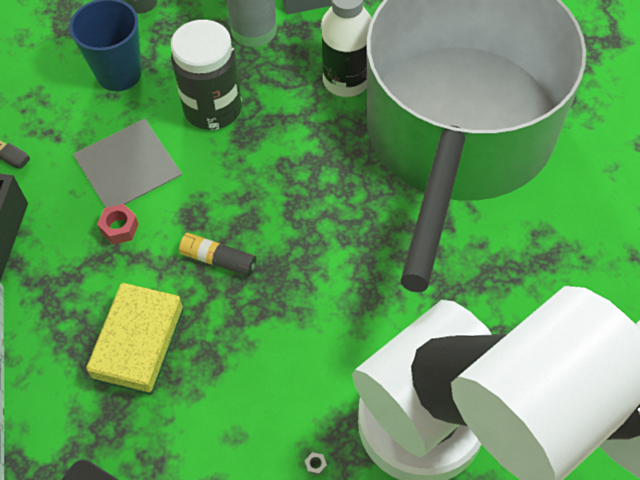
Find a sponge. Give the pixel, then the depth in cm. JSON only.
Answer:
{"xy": [135, 339], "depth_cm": 83.1}

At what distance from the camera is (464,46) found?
101.7cm

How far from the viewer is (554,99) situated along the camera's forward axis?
967 mm

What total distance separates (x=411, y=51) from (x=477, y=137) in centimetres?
20.8

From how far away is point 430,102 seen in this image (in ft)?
3.224

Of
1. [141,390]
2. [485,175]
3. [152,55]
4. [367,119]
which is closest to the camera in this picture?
[141,390]

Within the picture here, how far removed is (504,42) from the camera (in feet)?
3.259

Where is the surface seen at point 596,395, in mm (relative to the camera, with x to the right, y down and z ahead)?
(151, 85, 521)

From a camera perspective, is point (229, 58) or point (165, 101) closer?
point (229, 58)

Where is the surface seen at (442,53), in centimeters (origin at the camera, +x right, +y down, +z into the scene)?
(13.0, -19.8, 101.5)

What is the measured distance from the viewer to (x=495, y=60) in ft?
3.309

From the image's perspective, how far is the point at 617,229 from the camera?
2.982 feet

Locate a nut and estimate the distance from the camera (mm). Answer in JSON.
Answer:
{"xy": [311, 459], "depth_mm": 797}

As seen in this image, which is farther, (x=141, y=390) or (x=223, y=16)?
(x=223, y=16)

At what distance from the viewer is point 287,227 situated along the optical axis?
0.916 meters

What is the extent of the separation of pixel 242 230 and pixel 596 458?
0.379 m

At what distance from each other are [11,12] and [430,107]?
0.477 m

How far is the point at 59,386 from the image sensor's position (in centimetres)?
83.9

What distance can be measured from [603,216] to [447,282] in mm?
169
